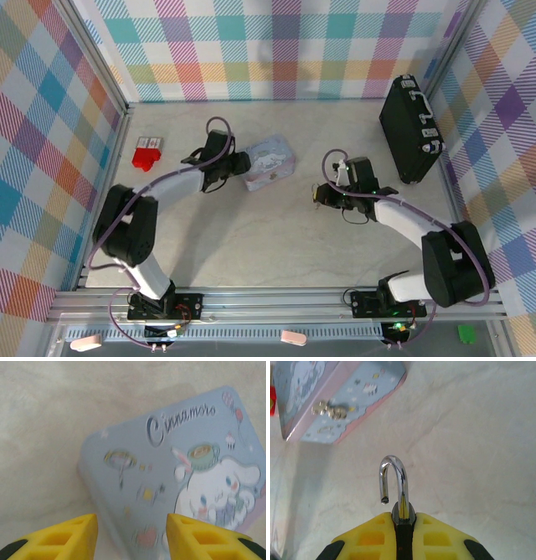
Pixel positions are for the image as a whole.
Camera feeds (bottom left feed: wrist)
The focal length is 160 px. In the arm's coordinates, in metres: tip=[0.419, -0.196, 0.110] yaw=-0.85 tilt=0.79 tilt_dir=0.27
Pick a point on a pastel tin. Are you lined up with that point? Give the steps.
Pastel tin: pixel (166, 464)
Spot straight below the gripper: (124, 520)
Error right in the picture ≈ 0.032 m
Error up in the picture ≈ 0.037 m
Picture right, in the arm's axes = (cos(yaw), sin(yaw)) = (cos(-0.85), sin(-0.85)) = (0.660, -0.751)
Picture up, in the arm's axes = (-sin(yaw), cos(yaw)) = (0.751, 0.660)
Move = error right × picture right + error up × picture up = 0.032 × (0.660, -0.751) + 0.037 × (0.751, 0.660) = (0.049, 0.000) m
Target = tip + move = (0.419, -0.196) + (0.049, 0.000) = (0.468, -0.196) m
Distance to move = √(0.049² + 0.000²) = 0.049 m
Lined up (within 0.02 m)? 0.049 ≥ 0.02, so no
